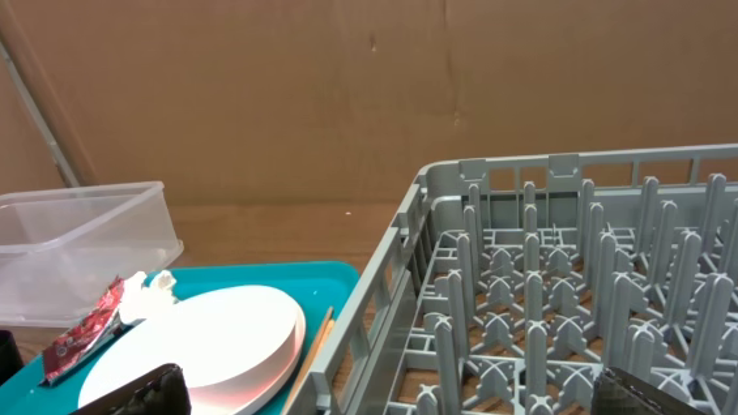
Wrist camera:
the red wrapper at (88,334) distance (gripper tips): 44.2 cm.
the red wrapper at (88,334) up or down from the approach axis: Down.
